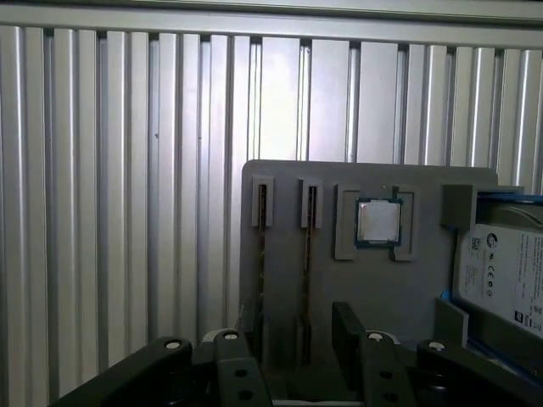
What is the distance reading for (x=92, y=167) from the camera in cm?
26.2

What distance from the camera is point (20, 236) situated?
0.264m

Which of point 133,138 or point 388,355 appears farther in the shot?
point 133,138

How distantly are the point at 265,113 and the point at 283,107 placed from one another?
0.051 feet

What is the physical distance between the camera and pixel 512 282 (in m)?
0.206

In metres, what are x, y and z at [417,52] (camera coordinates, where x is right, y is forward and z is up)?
(0.116, 0.266, 0.124)

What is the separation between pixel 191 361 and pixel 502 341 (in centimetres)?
20.9

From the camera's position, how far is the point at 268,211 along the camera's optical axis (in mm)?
242

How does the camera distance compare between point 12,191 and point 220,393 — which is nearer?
point 220,393

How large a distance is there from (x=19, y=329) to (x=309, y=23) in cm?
33.7

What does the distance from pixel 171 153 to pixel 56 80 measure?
105mm

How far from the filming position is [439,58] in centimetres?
26.6

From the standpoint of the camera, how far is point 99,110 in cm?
26.2

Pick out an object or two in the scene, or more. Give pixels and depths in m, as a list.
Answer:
- square silver chip (378,222): 0.254 m
- grey holder (373,288): 0.269 m

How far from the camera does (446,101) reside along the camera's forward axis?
0.892ft

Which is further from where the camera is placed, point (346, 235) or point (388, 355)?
point (346, 235)

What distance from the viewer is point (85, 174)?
0.262 m

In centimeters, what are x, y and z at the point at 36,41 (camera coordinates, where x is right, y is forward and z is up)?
(-18.1, 25.4, 12.7)
